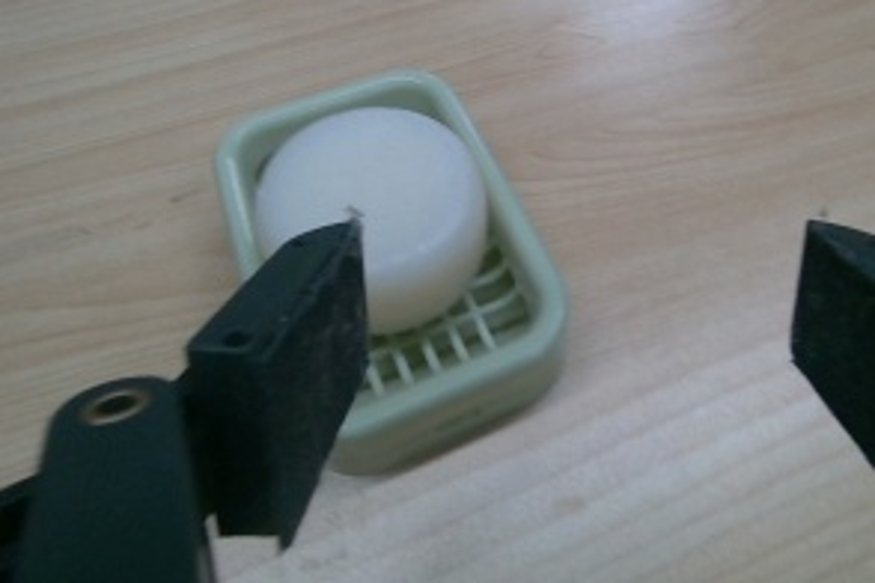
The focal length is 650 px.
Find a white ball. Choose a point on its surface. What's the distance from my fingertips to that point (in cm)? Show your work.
Where the fingertips would meet: at (570, 263), depth ≈ 11.2 cm
White ball: at (379, 168), depth ≈ 18.6 cm
Ahead = object depth − fingertip depth = 18.6 − 11.2 = 7.4 cm
Right of the fingertips ≈ -4.8 cm
Down from the fingertips ≈ -2.3 cm
Total distance = √(ahead² + right² + down²) = √(7.4² + (-4.8)² + (-2.3)²) = 9.1 cm
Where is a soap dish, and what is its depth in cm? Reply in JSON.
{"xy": [462, 367], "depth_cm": 17.3}
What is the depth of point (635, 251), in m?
0.230
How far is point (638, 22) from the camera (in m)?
0.299
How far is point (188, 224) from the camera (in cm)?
23.4
